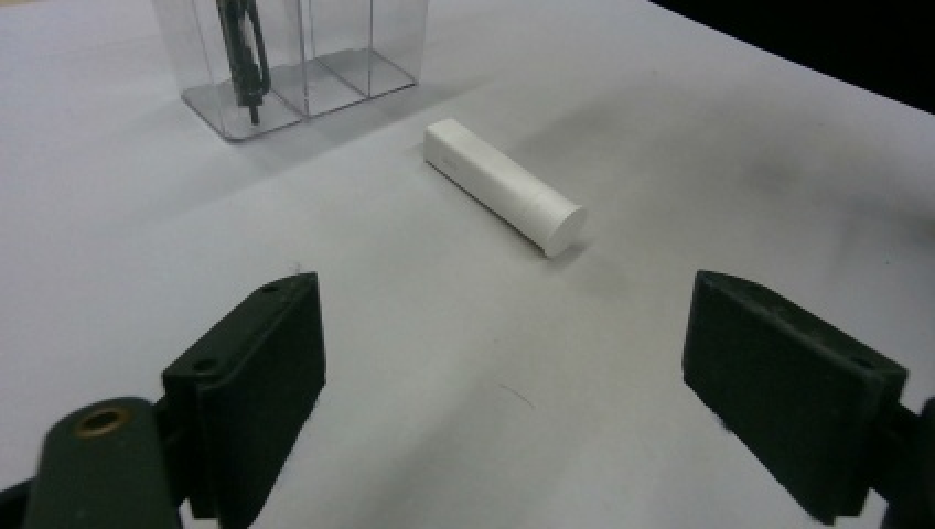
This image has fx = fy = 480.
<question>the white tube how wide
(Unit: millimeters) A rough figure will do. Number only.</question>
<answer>23</answer>
